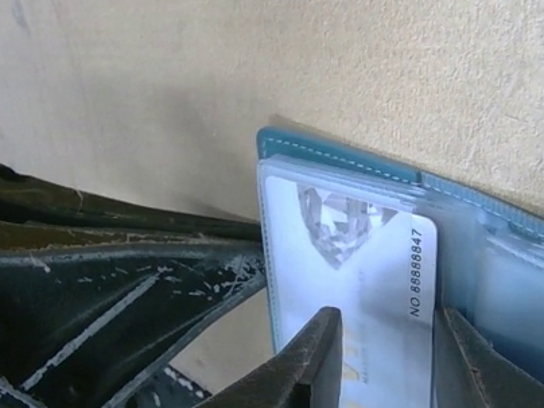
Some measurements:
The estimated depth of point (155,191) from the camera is 263 millimetres.
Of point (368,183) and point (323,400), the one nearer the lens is point (323,400).
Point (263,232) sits 172 millimetres from the camera.
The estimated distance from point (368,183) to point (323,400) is 59 millimetres.
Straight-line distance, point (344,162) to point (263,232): 33 millimetres.
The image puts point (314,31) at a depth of 153 millimetres.
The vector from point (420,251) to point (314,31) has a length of 62 millimetres.
